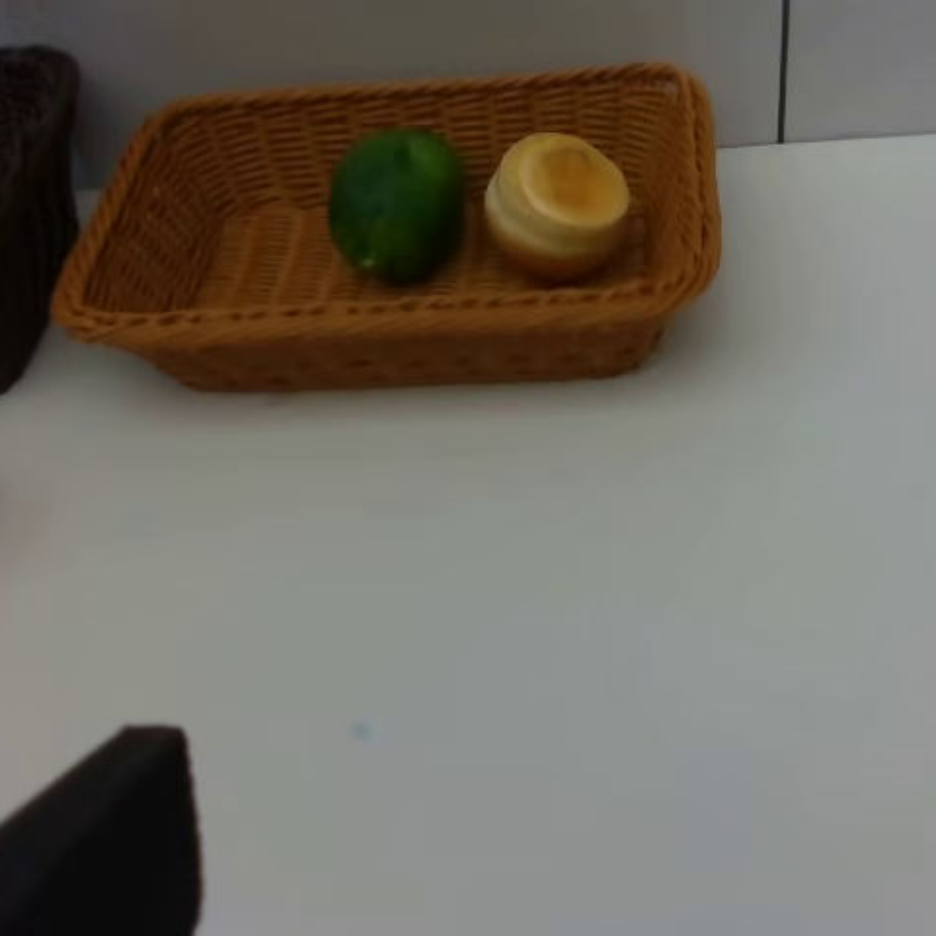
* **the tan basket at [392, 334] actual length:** 29.2 cm.
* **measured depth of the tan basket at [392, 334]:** 49.2 cm.
